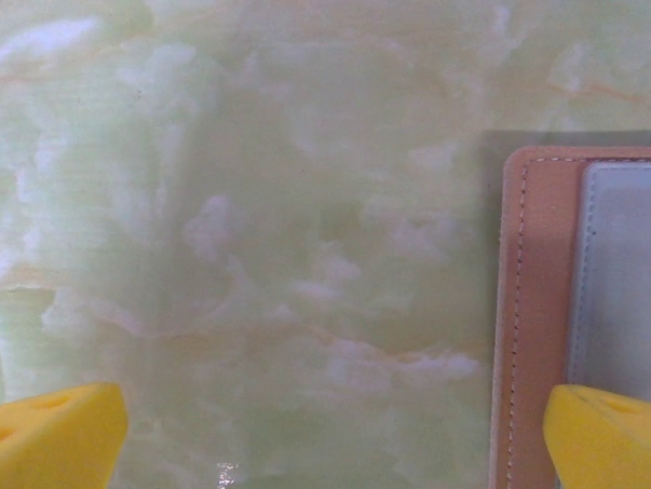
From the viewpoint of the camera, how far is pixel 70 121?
104mm

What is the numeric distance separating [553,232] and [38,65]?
0.128m

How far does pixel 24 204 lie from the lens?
10.4 centimetres

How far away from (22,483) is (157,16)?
0.100m

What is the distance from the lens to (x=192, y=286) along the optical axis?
102 mm

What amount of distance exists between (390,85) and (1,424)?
0.101m

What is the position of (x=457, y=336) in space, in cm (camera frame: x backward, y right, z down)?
(-9.9, 3.1, 2.1)

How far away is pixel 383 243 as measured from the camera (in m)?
0.100

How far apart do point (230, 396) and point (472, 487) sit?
0.199ft

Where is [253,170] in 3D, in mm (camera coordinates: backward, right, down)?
(-101, -17, -18)

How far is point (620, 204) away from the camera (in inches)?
3.53

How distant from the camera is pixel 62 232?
10.3 centimetres

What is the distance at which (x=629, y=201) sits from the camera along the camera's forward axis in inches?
3.52

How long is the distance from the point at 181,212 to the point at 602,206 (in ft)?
0.312

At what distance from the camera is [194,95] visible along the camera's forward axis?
102mm

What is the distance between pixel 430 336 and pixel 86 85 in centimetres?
10.3

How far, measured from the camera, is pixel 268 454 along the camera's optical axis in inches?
3.95

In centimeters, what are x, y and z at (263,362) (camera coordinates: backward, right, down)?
(-10.1, -1.5, 2.8)
